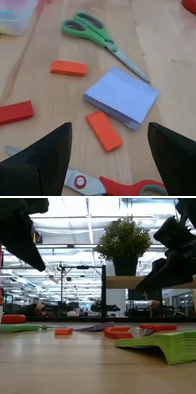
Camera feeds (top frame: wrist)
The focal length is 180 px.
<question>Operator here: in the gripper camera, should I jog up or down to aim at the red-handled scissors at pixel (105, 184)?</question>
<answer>down</answer>
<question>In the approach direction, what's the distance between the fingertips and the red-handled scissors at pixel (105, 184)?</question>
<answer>about 1.0 inches</answer>
